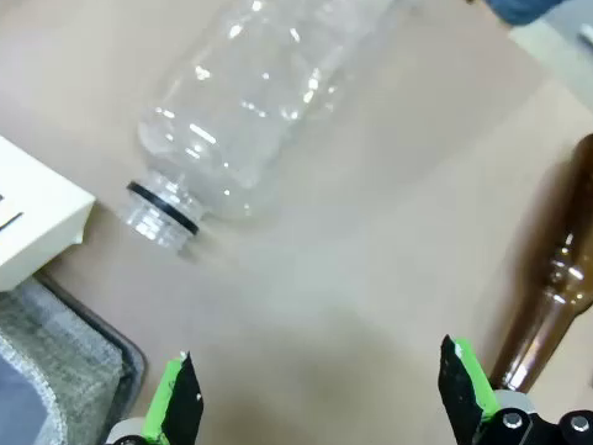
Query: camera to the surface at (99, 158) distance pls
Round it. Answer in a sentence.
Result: The distance from the camera to the surface at (99, 158) is 0.25 metres.
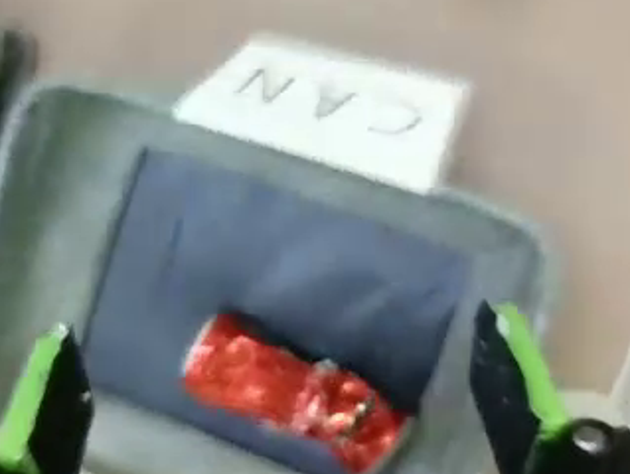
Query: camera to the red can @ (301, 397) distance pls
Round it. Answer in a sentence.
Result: The distance from the camera to the red can @ (301, 397) is 0.39 metres.
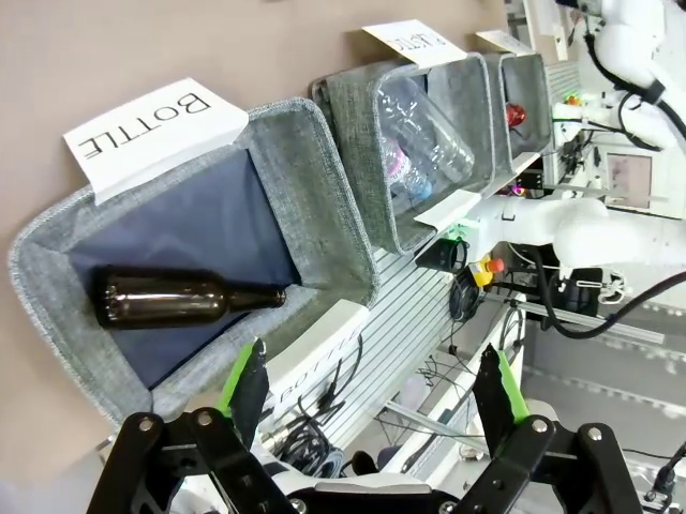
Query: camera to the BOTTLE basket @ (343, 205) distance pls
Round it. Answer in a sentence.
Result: The distance from the camera to the BOTTLE basket @ (343, 205) is 0.37 metres.
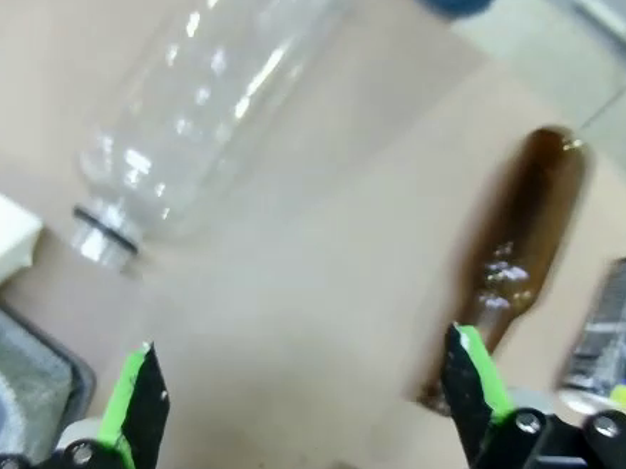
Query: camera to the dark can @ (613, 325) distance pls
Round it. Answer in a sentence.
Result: The distance from the camera to the dark can @ (613, 325) is 0.31 metres.
